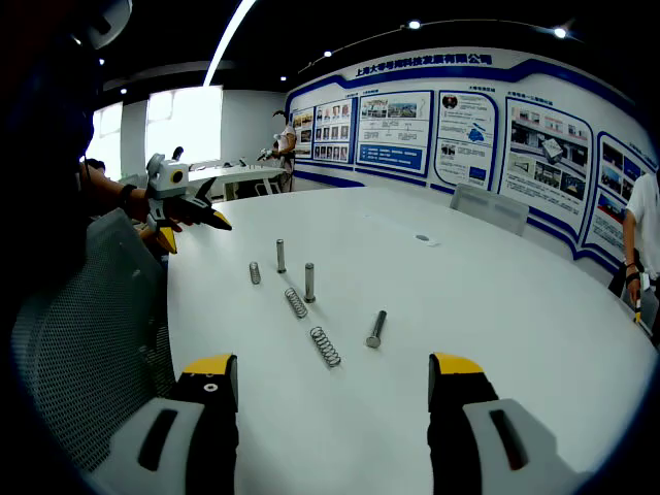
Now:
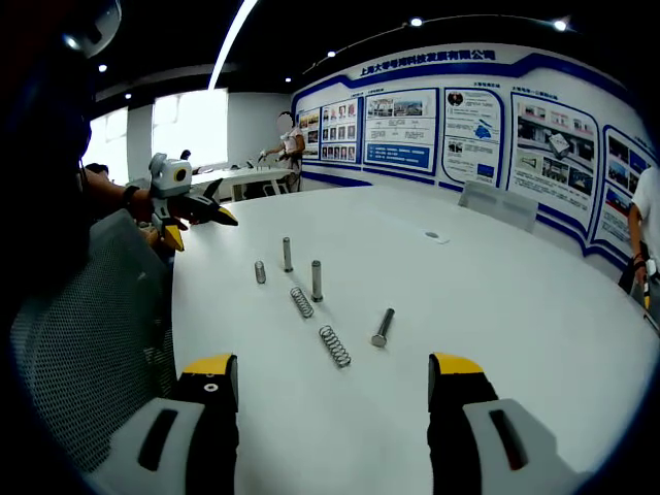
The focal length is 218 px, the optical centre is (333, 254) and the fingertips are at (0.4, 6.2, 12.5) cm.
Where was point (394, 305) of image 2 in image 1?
[387, 307]
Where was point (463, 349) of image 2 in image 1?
[459, 349]
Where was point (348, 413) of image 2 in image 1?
[342, 412]
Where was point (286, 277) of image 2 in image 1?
[280, 278]
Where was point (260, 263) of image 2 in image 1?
[254, 264]
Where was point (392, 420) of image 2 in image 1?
[386, 419]
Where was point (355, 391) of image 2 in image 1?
[349, 392]
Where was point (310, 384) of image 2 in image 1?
[305, 383]
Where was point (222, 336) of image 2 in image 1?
[217, 336]
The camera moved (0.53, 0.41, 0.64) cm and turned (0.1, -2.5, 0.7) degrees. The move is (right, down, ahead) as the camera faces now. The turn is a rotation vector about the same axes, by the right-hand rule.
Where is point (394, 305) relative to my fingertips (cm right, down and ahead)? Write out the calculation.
Match in image 1: (387, 307)
Lens distortion: small
Corrected for the turn = (387, 307) rotated by (-0.1, 2.5, -0.7) degrees = (398, 307)
Parallax in x = 398 - 394 = 4 px, too small to triangulate
Depth ~ 28.9 cm
Right of the camera ~ 8.5 cm
Down from the camera ~ 7.1 cm
From the fingertips = (right, down, depth) - fingertips = (8.5, 7.1, 28.9) - (0.4, 6.2, 12.5) = (8.1, 0.9, 16.4) cm
Is that point where the fingertips would close? no
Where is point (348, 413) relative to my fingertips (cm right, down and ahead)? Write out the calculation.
Match in image 1: (342, 412)
Lens distortion: too large to triangulate
Depth ~ 15.2 cm
Right of the camera ~ 1.3 cm
Down from the camera ~ 13.7 cm
From the fingertips = (right, down, depth) - fingertips = (1.3, 13.7, 15.2) - (0.4, 6.2, 12.5) = (0.9, 7.5, 2.7) cm
Is that point where the fingertips would close? no
